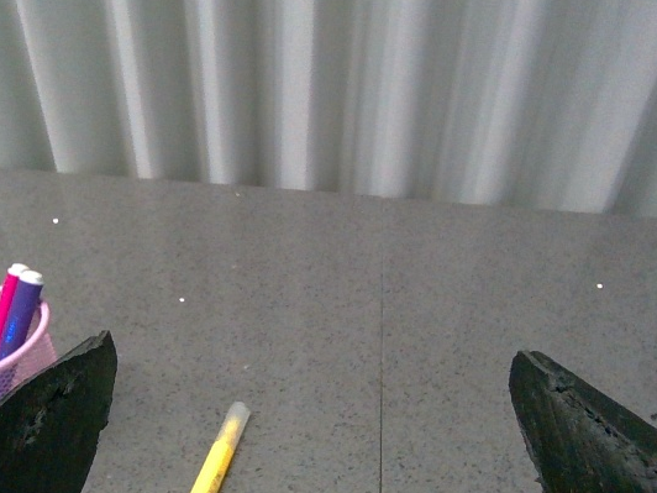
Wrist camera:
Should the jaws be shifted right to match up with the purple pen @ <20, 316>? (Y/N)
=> N
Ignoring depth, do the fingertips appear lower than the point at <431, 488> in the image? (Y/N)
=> N
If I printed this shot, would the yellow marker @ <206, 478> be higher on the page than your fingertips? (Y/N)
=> N
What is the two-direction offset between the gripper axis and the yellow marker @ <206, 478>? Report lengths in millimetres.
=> left by 51 millimetres, down by 208 millimetres
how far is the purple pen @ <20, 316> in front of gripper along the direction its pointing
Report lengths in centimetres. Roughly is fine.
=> 16 centimetres
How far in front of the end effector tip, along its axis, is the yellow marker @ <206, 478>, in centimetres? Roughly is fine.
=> 12 centimetres
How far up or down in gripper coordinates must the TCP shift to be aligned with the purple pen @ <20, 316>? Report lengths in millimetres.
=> down by 116 millimetres
